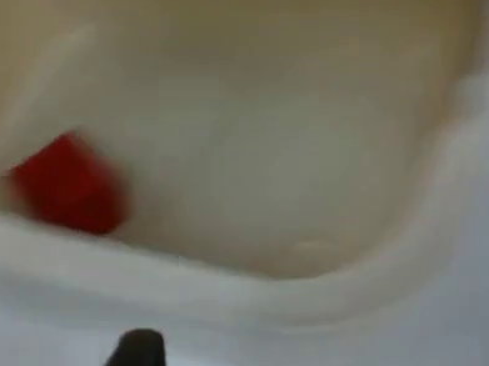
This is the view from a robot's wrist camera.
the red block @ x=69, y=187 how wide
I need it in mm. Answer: 53 mm
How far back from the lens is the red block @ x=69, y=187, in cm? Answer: 46.1 cm
